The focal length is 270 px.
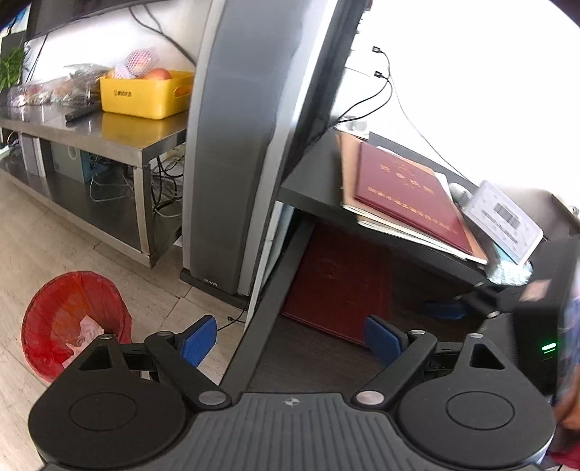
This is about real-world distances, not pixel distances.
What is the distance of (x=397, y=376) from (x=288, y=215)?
268 millimetres

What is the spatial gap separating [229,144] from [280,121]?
0.123 m

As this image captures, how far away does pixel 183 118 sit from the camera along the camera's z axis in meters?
0.618

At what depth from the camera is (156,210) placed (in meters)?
0.785

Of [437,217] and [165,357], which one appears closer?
[165,357]

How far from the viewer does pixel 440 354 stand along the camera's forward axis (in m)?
0.081

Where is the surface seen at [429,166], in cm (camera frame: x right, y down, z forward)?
(32.9, -21.0, 56.8)

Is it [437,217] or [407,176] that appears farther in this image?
[407,176]

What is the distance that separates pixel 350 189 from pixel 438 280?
12.84 inches

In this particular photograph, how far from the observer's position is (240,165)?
0.553 metres

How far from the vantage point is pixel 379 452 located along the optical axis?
40 mm

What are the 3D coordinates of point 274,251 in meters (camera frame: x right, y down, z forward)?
(-0.024, -0.001, 0.344)

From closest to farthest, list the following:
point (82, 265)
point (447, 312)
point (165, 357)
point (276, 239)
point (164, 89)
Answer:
point (165, 357) → point (447, 312) → point (276, 239) → point (164, 89) → point (82, 265)

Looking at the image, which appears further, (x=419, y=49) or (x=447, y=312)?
(x=419, y=49)

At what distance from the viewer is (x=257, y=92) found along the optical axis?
1.464 ft

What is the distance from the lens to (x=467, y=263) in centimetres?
27.2

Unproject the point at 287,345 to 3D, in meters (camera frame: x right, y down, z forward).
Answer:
(-0.007, 0.109, 0.303)

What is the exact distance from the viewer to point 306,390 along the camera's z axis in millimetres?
267

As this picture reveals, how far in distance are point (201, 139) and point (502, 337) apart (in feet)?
2.023

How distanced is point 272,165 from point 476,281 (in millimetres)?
446

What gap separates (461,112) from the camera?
51.3 centimetres

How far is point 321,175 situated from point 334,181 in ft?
0.058

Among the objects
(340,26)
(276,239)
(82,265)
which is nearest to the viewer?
(276,239)
